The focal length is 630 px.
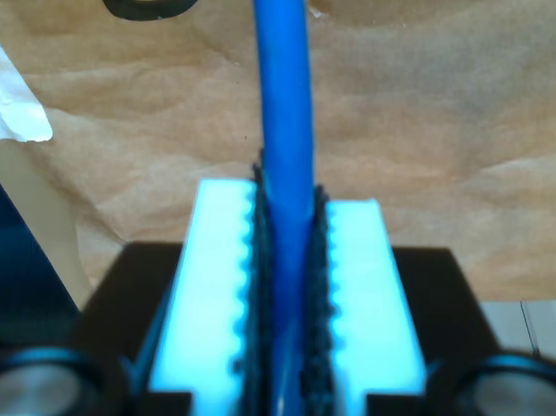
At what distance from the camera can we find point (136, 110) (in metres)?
0.408

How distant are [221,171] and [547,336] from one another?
65.84 inches

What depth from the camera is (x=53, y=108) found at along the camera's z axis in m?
0.401

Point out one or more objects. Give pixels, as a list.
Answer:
- cable (283, 130)

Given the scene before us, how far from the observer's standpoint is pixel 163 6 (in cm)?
36.0

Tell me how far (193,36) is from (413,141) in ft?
0.504

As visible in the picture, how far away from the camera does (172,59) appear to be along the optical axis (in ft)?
1.255

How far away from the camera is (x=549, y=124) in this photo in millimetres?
397

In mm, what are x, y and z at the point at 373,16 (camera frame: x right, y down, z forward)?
(55, -109, 359)

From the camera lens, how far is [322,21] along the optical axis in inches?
14.27

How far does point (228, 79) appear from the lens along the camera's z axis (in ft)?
1.276

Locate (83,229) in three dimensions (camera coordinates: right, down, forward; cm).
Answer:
(-14.1, 1.5, 46.6)

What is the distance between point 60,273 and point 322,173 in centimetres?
22.5

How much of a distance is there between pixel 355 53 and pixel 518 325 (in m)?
1.689

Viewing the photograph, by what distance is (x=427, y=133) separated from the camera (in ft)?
1.329
